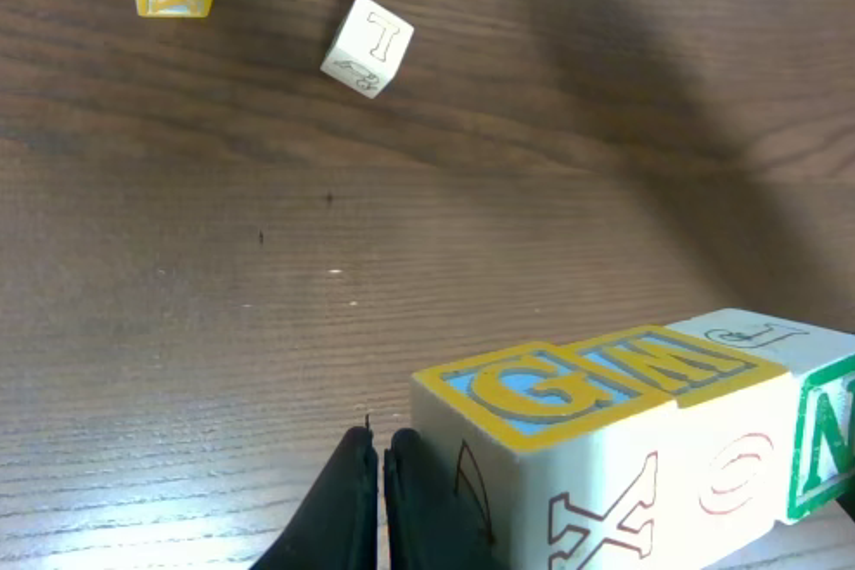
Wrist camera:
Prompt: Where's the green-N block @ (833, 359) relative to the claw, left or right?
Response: right

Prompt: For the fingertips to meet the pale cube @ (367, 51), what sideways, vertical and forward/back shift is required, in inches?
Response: 0.3 to the left, 1.8 up and 7.8 forward

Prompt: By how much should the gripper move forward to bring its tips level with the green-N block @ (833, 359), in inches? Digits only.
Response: 0.4

